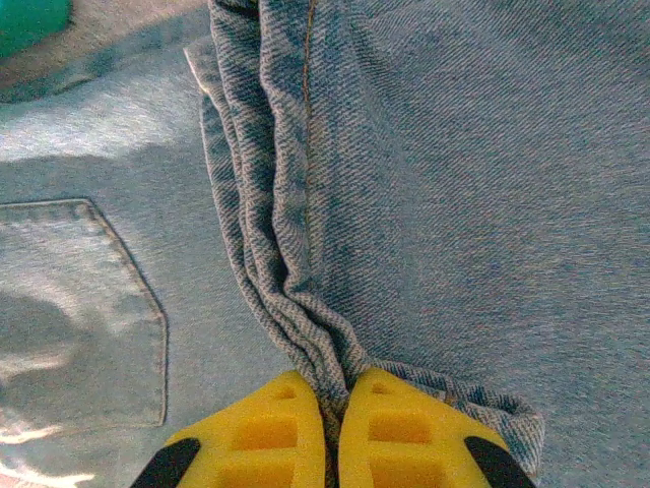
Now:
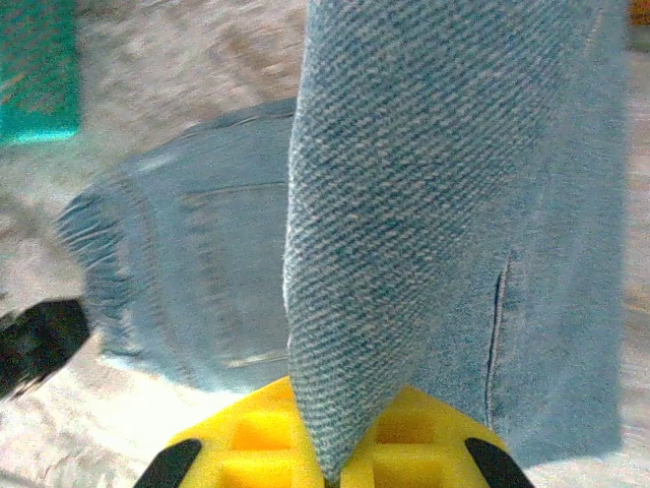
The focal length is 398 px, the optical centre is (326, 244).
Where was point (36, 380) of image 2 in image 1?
out of view
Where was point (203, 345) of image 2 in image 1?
hidden
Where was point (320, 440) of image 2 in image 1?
moved
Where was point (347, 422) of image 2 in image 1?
moved
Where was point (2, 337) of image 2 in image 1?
out of view
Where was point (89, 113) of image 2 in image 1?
out of view
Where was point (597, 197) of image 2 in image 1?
out of view
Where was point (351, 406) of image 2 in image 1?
moved
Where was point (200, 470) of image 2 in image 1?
on the gripper
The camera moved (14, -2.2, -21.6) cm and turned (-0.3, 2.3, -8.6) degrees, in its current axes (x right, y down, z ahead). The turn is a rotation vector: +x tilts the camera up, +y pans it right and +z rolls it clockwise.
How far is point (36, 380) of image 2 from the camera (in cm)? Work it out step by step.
Match in image 1: out of view, so can't triangulate
Depth by eye: about 35.3 cm
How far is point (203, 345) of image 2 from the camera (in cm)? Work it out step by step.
Match in image 1: hidden, so can't triangulate
Depth by eye: about 38.1 cm
